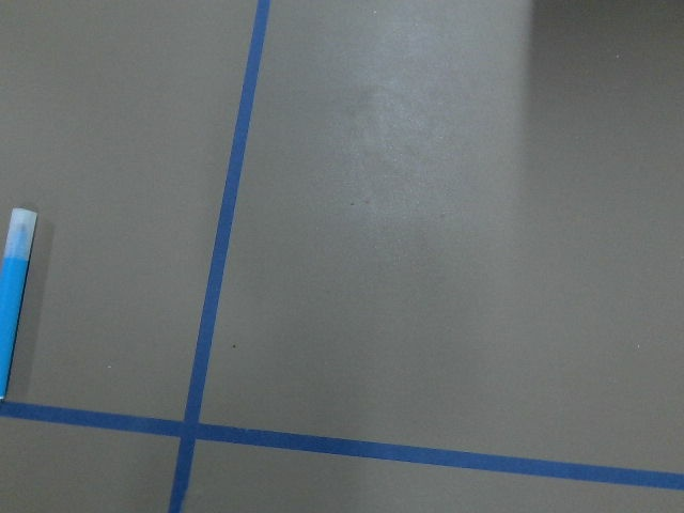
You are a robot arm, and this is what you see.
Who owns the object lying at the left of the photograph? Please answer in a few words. The photograph cannot tell.
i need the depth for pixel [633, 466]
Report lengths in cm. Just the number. 32.5
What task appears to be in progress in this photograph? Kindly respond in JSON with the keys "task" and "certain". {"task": "unclear; no object is being held or manipulated in view", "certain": false}
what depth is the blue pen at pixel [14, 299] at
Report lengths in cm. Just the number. 33.6
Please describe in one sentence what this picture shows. The picture shows a plain grey surface crossed by two blue lines, with a slender blue object with a whitish end, resembling a pen or marker, lying near the left edge.
